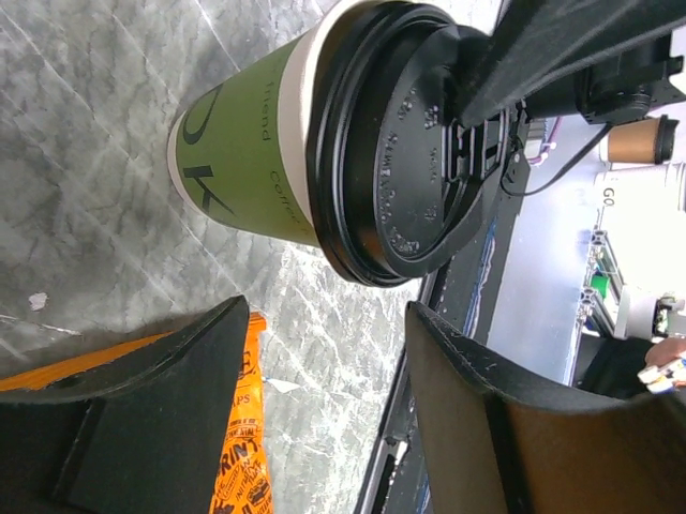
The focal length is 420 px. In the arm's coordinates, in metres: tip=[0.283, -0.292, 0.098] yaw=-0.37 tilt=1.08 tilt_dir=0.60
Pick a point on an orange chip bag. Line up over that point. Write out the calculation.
Orange chip bag: pixel (241, 484)
Going straight down, the gripper lands at: (203, 286)
Error right in the image ≈ 0.014 m
Error up in the image ≈ -0.104 m
Image right, in the arm's axes = (cos(yaw), sin(yaw)) = (cos(-0.37), sin(-0.37)) = (0.932, -0.362)
Image up, in the arm's axes = (-sin(yaw), cos(yaw)) = (0.362, 0.932)
Move = error right · image right + error up · image up = 0.014 · (0.932, -0.362) + (-0.104) · (0.362, 0.932) = (-0.025, -0.102) m
New position = tip + move = (0.283, -0.292) + (-0.025, -0.102) = (0.258, -0.394) m
Distance to move = √((-0.025)² + (-0.102)²) = 0.105 m
Lined up before the move (within 0.02 m)? 0.105 ≥ 0.02, so no
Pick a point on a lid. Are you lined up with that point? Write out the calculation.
Lid: pixel (399, 200)
Going straight down, the gripper lands at: (203, 286)
Error right in the image ≈ -0.003 m
Error up in the image ≈ 0.036 m
Image right, in the arm's axes = (cos(yaw), sin(yaw)) = (cos(-0.37), sin(-0.37)) = (0.932, -0.362)
Image up, in the arm's axes = (-sin(yaw), cos(yaw)) = (0.362, 0.932)
Move = error right · image right + error up · image up = -0.003 · (0.932, -0.362) + 0.036 · (0.362, 0.932) = (0.010, 0.035) m
New position = tip + move = (0.283, -0.292) + (0.010, 0.035) = (0.293, -0.257) m
Distance to move = √(0.010² + 0.035²) = 0.036 m
Lined up (within 0.02 m)? 0.036 ≥ 0.02, so no
